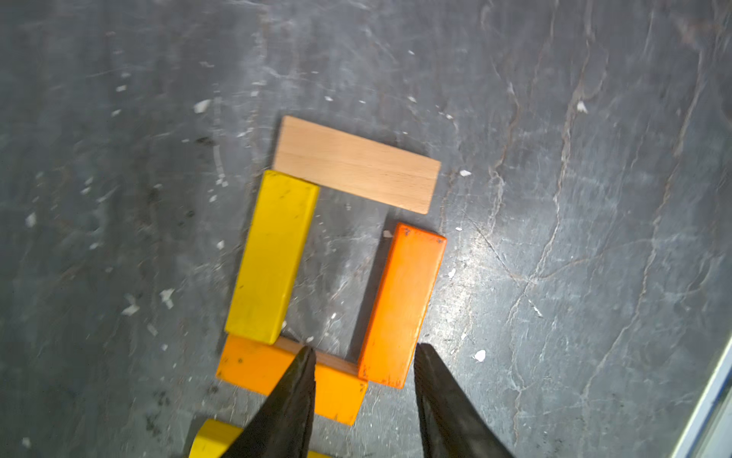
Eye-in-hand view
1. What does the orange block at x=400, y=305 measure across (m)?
Around 0.030 meters, I'd say.
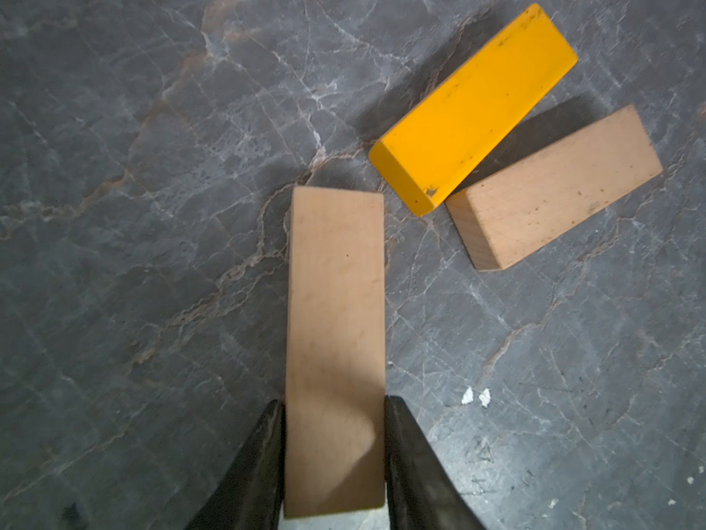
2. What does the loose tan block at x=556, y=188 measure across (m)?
Around 0.028 meters, I'd say.
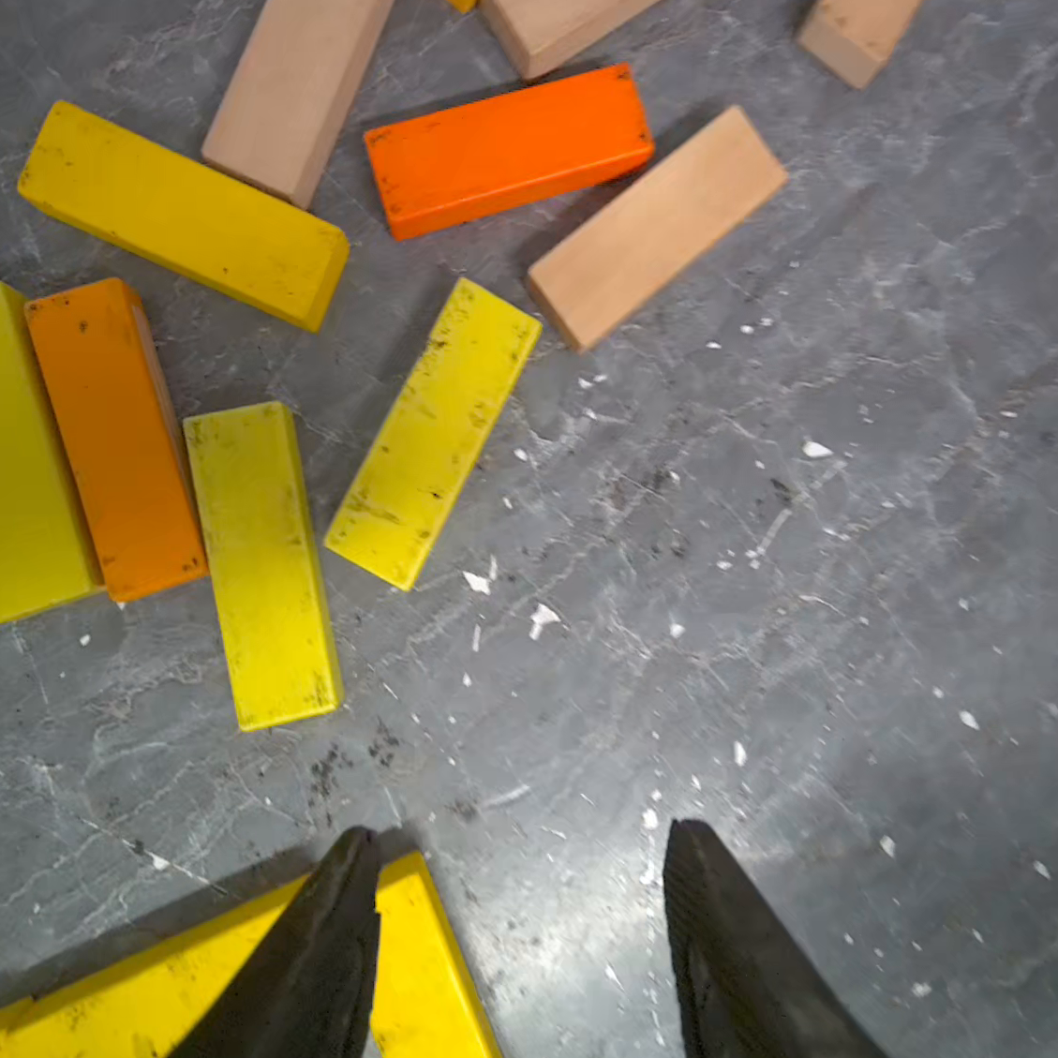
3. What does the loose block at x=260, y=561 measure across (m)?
Around 0.032 meters, I'd say.
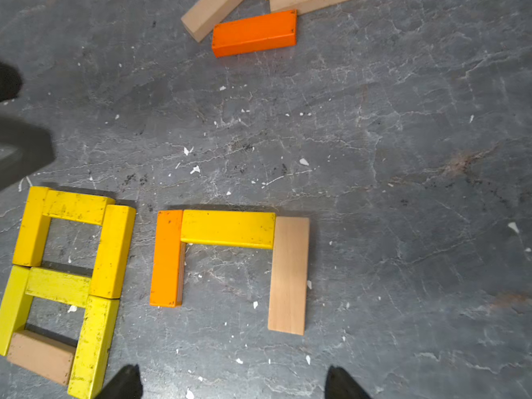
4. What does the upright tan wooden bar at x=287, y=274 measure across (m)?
Around 0.029 meters, I'd say.
